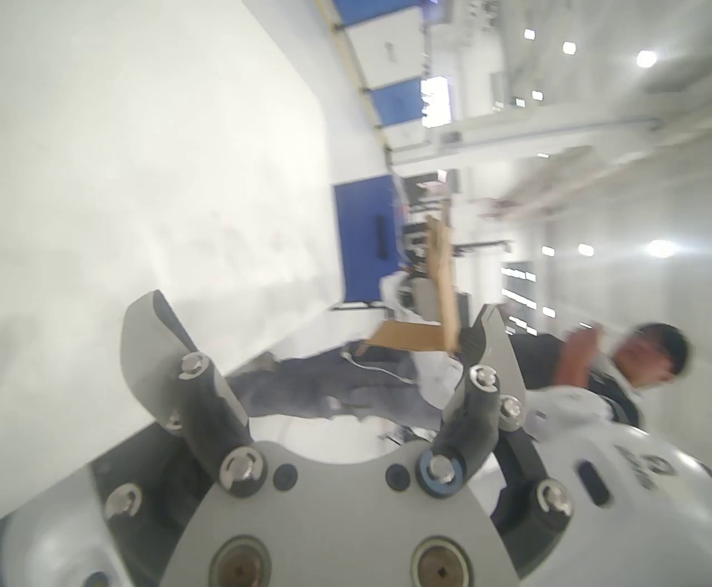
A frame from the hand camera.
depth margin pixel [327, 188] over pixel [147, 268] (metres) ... 0.53
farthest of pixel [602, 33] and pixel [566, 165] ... pixel [566, 165]
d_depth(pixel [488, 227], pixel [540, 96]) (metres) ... 1.89
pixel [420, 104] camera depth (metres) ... 4.93
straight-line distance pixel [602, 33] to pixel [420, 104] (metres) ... 3.41
